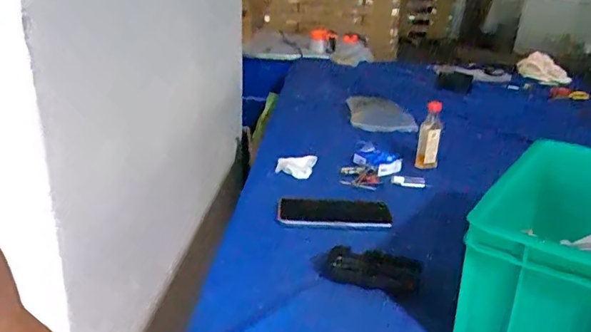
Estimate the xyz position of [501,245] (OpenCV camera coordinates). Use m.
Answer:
(0.170, 0.066, 0.422)

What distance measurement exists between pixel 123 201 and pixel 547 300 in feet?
3.699

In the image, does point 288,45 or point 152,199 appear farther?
point 288,45

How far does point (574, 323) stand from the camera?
1.382ft

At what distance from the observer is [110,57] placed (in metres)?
1.340

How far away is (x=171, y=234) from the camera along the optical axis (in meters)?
1.326

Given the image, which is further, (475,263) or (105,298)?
(105,298)

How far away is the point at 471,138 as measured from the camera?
91.5 centimetres

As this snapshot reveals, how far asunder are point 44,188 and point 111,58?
701 mm

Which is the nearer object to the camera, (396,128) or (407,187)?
(407,187)

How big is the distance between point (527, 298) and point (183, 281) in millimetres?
1003

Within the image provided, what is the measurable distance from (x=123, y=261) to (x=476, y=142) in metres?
0.871

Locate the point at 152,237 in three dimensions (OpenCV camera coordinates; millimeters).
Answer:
(-368, 185, 1318)

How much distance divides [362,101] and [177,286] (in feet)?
2.145

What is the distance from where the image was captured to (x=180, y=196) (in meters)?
1.388

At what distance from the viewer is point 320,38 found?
1.830 m

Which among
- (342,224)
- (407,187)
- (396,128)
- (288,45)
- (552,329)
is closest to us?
(552,329)

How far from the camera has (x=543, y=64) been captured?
1.436 metres

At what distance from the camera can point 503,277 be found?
438 mm

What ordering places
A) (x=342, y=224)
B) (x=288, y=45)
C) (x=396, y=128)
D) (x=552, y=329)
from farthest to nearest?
(x=288, y=45) > (x=396, y=128) > (x=342, y=224) > (x=552, y=329)

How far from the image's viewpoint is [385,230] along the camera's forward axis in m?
0.708

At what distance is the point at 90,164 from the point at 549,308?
48.12 inches

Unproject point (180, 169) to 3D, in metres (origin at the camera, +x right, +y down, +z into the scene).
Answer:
(-0.323, 0.011, 1.436)
